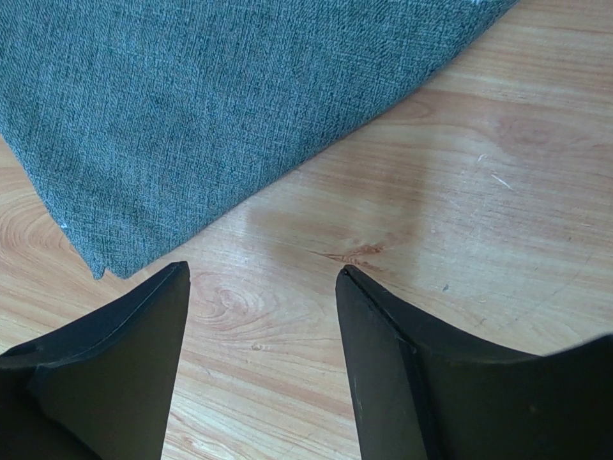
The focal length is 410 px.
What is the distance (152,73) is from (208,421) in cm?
17.6

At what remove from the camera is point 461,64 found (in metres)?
0.15

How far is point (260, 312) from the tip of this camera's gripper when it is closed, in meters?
0.05

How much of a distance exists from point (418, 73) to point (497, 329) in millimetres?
107

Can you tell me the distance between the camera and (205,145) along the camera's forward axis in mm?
169

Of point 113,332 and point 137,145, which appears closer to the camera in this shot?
point 113,332

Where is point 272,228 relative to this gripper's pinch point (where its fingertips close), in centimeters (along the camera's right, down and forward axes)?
(0.2, -1.7, 3.3)

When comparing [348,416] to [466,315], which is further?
[348,416]

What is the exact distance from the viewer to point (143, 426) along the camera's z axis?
95 mm

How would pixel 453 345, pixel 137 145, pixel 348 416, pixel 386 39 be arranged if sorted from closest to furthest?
pixel 453 345, pixel 386 39, pixel 137 145, pixel 348 416

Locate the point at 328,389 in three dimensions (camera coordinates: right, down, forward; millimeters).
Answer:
(10, 76, 197)

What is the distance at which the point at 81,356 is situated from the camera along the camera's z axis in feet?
0.22

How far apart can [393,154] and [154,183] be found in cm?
10.1

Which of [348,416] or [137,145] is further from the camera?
[348,416]

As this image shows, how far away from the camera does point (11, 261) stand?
0.21 meters

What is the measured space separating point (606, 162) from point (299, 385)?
153 mm

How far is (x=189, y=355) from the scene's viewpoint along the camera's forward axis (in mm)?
207

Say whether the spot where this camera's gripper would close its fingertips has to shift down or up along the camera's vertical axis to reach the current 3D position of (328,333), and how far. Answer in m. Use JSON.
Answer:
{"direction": "down", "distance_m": 0.030}

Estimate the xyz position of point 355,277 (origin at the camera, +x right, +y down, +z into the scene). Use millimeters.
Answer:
(15, 15, 131)

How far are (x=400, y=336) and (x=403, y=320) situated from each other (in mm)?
10

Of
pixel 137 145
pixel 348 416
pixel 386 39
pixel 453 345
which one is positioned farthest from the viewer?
pixel 348 416

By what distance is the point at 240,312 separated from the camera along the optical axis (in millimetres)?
195

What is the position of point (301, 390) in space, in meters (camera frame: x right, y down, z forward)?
(-0.003, 0.078, 0.200)

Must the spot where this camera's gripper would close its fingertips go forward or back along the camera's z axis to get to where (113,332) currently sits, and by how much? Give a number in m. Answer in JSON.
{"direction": "back", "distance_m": 0.066}

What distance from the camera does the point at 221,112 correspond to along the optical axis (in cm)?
16.5

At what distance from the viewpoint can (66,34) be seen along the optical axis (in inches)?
6.53

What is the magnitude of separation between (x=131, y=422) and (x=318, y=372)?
0.395 ft
